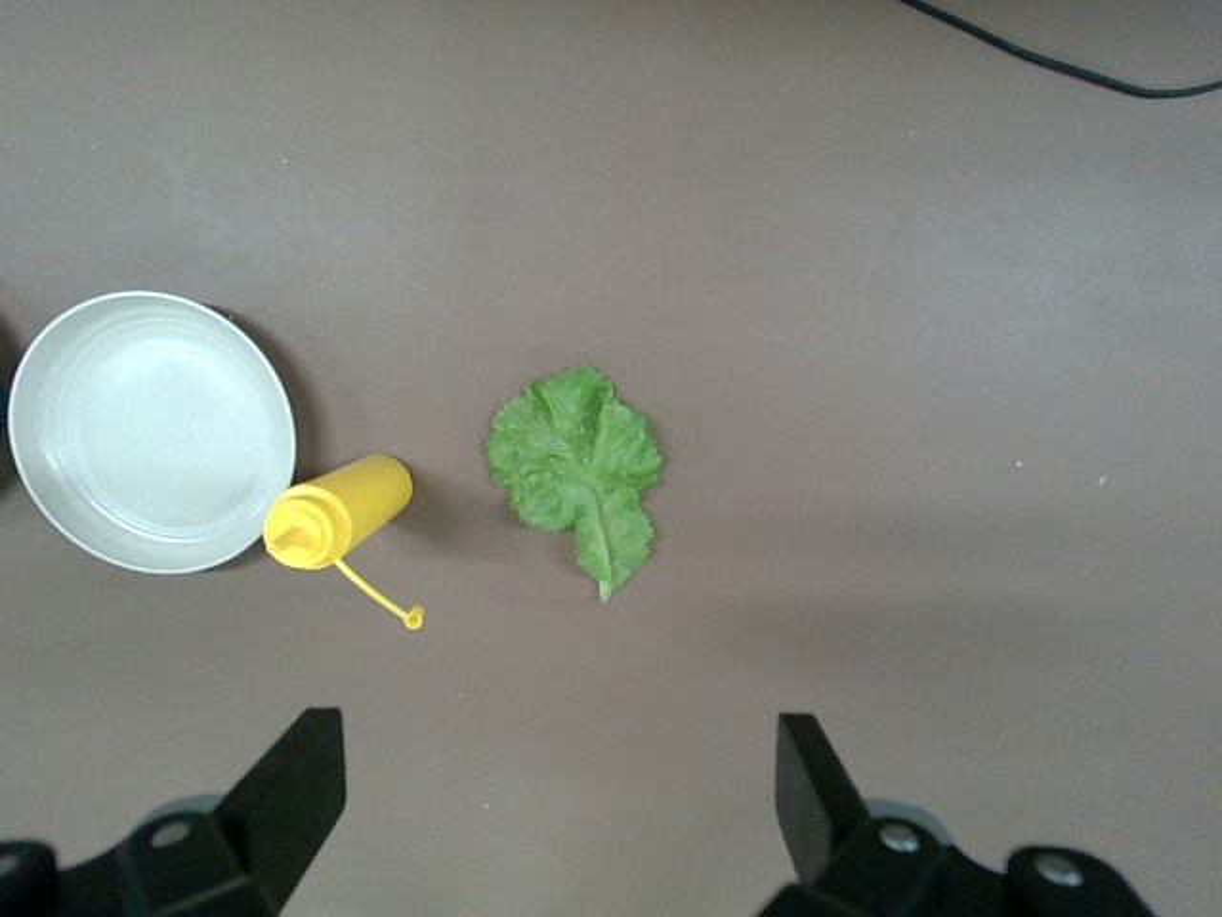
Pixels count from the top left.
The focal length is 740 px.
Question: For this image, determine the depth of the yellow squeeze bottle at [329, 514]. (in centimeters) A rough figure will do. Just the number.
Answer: 40

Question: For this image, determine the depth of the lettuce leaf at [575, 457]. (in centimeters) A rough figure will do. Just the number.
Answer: 53

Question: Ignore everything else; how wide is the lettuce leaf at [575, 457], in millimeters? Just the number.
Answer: 141

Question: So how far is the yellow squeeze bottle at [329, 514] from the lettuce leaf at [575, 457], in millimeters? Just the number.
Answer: 183

